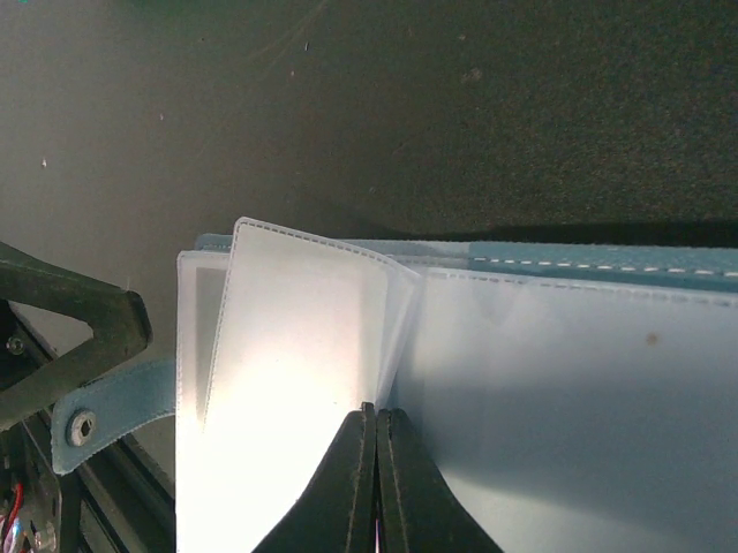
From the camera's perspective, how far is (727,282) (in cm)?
6.2

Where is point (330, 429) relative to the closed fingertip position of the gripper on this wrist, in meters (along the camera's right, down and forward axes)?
(-0.010, 0.000, 0.003)

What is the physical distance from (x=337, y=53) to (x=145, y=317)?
8.4 cm

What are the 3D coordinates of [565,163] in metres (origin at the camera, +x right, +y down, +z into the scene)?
(0.034, -0.019, 0.076)

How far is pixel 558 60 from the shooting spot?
0.250 ft

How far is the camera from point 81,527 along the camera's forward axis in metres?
0.24

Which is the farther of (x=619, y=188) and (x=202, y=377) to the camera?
(x=202, y=377)

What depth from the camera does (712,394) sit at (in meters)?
0.06

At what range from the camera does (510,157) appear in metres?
0.08

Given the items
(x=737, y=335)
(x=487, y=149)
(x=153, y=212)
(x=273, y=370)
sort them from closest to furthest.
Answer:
(x=737, y=335) < (x=487, y=149) < (x=273, y=370) < (x=153, y=212)

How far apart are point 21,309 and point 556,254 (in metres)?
0.38

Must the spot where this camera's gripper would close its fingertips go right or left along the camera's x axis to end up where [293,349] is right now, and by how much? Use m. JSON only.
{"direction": "left", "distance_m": 0.019}

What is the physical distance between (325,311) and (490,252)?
0.04 metres

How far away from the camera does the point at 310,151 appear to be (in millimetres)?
117

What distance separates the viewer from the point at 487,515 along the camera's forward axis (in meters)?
0.08

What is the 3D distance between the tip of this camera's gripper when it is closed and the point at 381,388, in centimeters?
1.1

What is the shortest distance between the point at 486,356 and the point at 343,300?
0.03 metres

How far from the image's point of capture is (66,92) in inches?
9.63

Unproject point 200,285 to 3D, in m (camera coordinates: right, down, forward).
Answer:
(-0.044, 0.002, 0.120)

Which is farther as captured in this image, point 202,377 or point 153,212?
point 153,212

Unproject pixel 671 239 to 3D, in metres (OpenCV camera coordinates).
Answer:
(0.046, -0.006, 0.066)

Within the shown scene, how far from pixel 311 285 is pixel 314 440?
35 millimetres

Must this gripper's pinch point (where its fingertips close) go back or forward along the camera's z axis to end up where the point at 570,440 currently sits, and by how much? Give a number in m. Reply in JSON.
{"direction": "back", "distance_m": 0.021}

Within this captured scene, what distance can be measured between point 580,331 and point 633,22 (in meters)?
0.05

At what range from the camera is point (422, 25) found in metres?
0.09

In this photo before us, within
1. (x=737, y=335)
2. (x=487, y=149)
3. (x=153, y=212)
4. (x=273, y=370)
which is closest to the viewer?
(x=737, y=335)

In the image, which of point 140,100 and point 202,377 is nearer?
point 202,377
